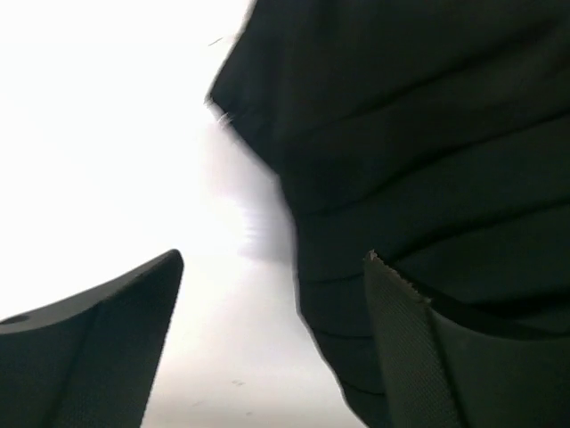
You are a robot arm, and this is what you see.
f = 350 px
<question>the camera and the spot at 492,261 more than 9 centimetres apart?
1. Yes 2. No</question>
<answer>1</answer>
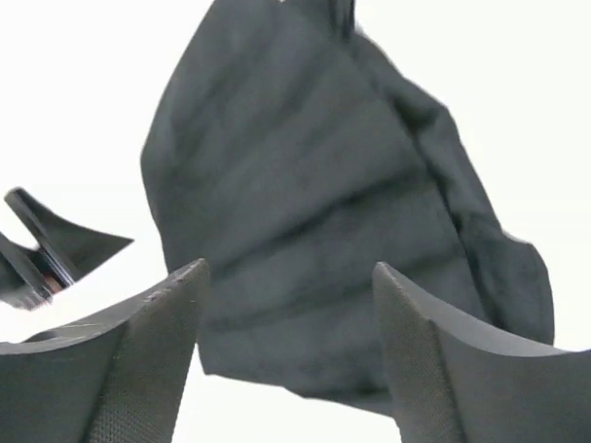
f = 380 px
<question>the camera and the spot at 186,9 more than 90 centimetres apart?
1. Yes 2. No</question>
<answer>2</answer>
